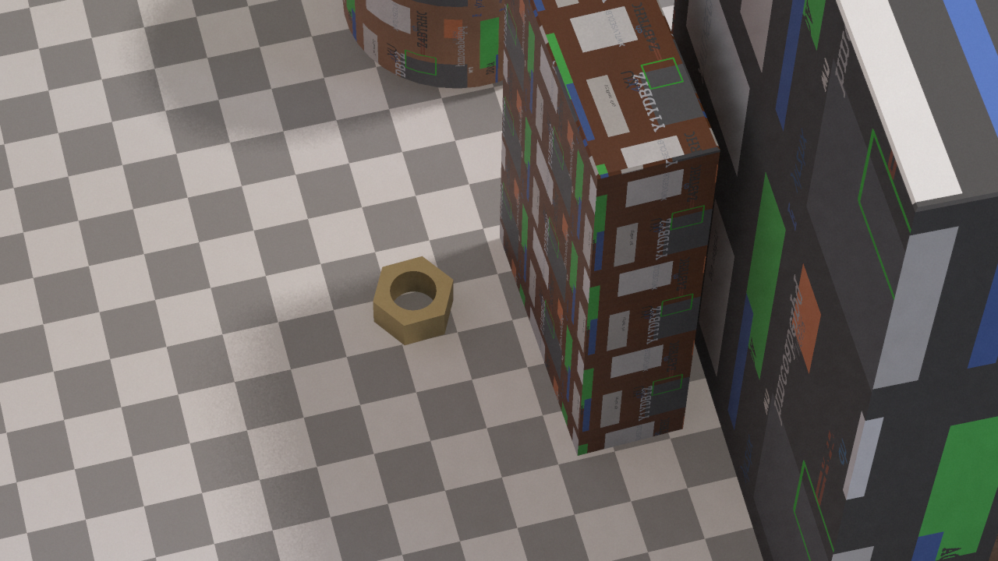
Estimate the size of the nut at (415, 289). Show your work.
Real span ≈ 3.2 cm
Opposite edges: (401, 343), (424, 258)
Span in the image = √((424 - 401)² + (343 - 258)²) = 88 px
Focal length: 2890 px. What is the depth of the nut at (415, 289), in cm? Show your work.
Depth = focal length · real span / span in the image = 2890 · 3.2 / 88 = 105.1 cm
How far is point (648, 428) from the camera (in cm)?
99.1
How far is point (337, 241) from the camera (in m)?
1.040
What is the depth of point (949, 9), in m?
0.747
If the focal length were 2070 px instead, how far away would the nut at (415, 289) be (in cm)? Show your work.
Depth = focal length · real span / span in the image = 2070 · 3.2 / 88 = 75.3 cm
